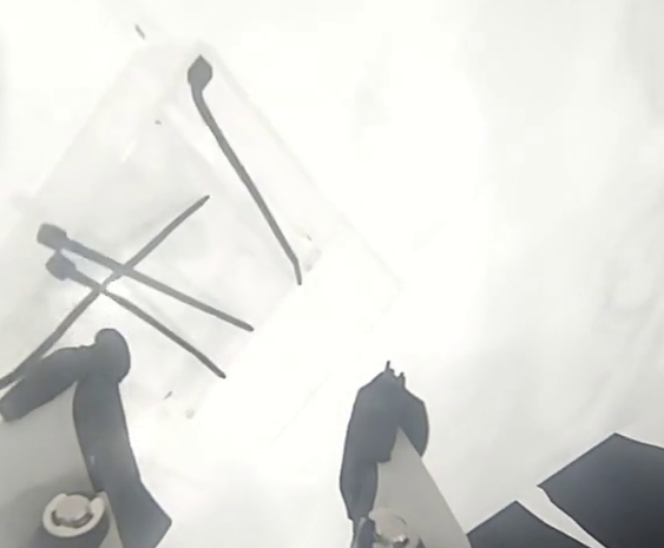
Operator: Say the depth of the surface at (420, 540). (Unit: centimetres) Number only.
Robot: 8.6
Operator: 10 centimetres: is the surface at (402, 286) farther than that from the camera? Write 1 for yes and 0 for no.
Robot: 1
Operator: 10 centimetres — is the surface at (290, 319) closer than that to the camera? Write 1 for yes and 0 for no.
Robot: 0
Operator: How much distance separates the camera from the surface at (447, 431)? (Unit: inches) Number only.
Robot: 11.5
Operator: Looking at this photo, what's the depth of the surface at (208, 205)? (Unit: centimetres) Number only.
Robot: 17.4
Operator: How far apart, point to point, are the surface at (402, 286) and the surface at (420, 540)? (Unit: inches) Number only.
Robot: 6.1
